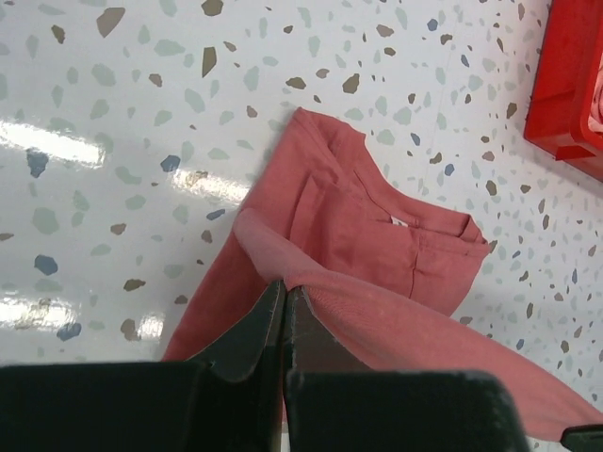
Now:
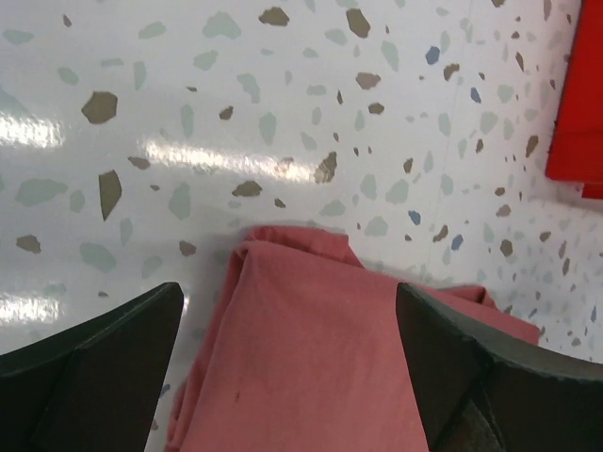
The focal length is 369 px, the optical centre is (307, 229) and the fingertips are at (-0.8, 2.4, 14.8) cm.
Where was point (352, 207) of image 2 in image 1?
[368, 117]
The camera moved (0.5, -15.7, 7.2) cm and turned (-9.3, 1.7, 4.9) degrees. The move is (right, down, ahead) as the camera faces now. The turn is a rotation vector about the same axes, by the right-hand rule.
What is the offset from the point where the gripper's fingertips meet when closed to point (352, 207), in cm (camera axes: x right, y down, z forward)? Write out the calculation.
Same point in image 1: (368, 117)
Lens distortion: small
Corrected for the turn = (368, 117) rotated by (9.3, -1.7, -4.9) degrees = (347, 43)
Parallax in y = 43 - 207 = -164 px
Pixels from centre = 43 - 229 = -186 px
Depth = (focal length × move down - pixels from centre × move ahead) / parallax = (369 × (-15.7) - (-186) × 7.2) / (-164) = (-5793.3 - (-1339.2)) / (-164) = -4454.1 / (-164) = 27.2 cm
Right of the camera = (x - centre x) × depth / focal length = (352 - 307) × 27.2 / 369 = 3.3 cm
Down from the camera = (y - centre y) × depth / focal length = (207 - 229) × 27.2 / 369 = -1.6 cm
From the fingertips = (right, down, depth) - fingertips = (3.3, -1.6, 27.2) - (-0.8, 2.4, 14.8) = (4.1, -4.0, 12.4) cm
If I closed now, would that point be between the fingertips? no
